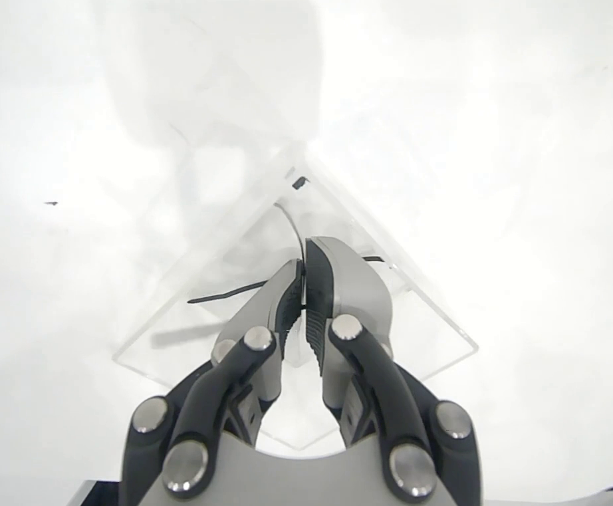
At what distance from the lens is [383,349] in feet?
0.280

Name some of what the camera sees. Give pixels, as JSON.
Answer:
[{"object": "thin black zip tie", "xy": [227, 294]}, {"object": "clear plate", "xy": [422, 328]}]

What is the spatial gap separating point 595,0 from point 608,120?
0.131 feet

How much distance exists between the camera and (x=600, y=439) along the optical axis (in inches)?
9.11

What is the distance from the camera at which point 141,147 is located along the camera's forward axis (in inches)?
4.12

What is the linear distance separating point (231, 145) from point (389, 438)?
0.100m

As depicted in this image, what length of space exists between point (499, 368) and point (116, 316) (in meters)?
0.217

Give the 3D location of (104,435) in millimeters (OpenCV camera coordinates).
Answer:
(-135, 121, 193)

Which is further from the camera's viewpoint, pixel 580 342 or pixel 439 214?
pixel 580 342

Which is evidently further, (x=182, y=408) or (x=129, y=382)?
(x=129, y=382)

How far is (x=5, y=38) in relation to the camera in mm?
87

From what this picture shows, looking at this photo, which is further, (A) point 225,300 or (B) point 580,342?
(B) point 580,342

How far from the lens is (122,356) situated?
0.156 metres

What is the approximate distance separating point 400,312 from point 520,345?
8.1 cm

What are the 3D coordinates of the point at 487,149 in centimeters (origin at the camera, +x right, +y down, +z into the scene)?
(6.8, -3.9, 11.3)

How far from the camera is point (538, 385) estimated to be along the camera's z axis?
192mm

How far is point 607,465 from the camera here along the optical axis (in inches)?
10.03

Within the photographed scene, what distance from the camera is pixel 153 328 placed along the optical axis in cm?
14.8
